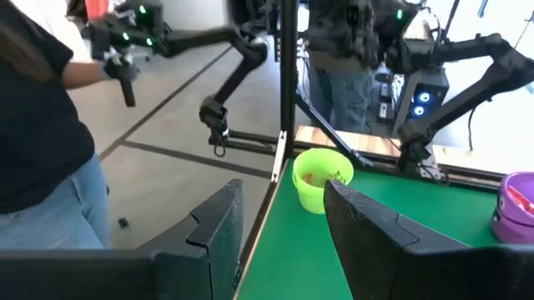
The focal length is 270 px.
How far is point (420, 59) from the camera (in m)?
0.58
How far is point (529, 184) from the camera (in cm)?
61.5
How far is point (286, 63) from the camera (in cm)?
68.3
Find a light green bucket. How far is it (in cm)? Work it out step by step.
Location: (321, 163)
Edges: (298, 199), (337, 152)
Size in pixels = sqrt((337 - 298)^2 + (199 - 152)^2) = 61 px
Physical size ≈ 16.1 cm
Distance = focal length * physical size / size in pixels = 270 * 16.1 / 61 = 71.3 cm
